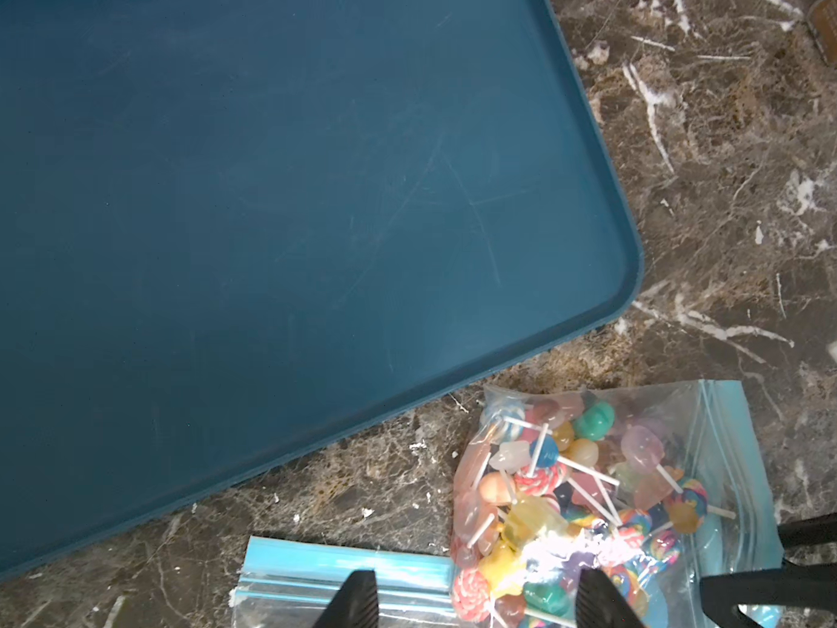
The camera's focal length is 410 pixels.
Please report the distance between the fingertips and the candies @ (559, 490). around 4.3 in
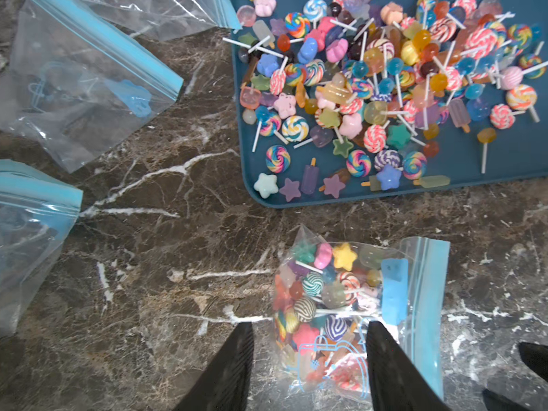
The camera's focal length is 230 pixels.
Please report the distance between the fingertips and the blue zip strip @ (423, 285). around 4.7 in
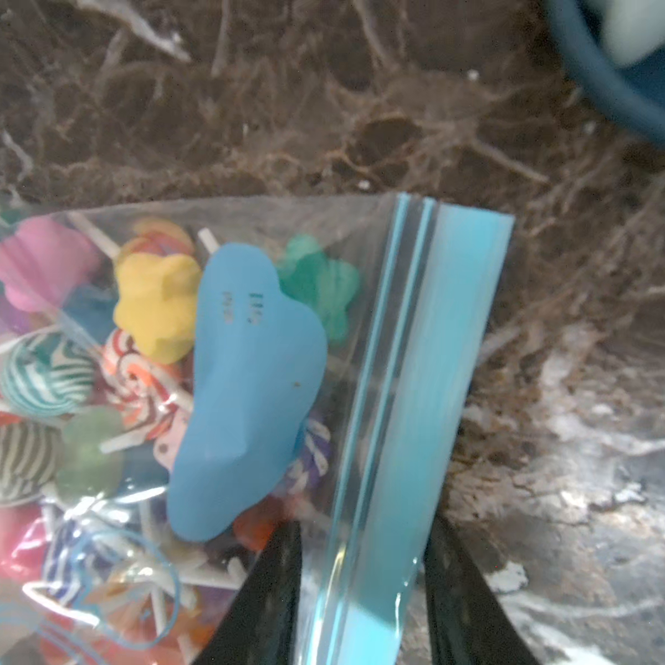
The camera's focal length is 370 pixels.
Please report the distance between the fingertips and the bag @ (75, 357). around 3.3 in
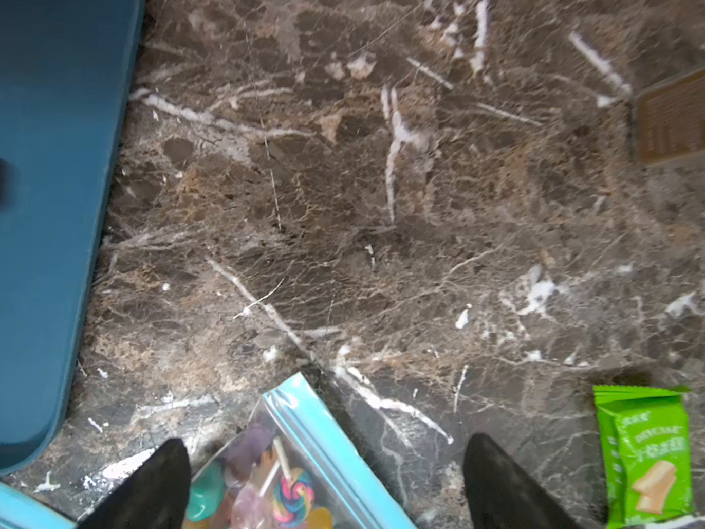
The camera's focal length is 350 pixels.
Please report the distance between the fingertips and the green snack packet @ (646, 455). around 8.2 in
